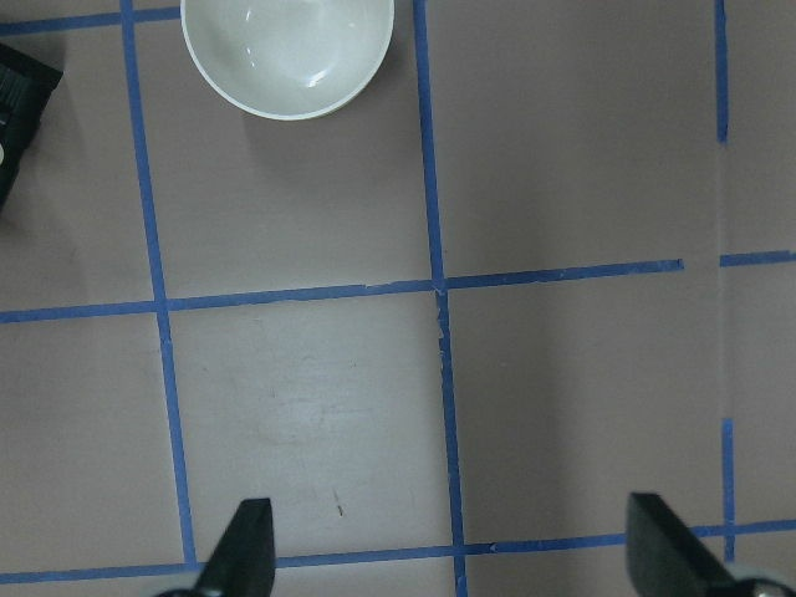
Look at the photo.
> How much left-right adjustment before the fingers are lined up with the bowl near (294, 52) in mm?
103 mm left
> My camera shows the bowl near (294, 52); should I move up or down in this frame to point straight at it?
up
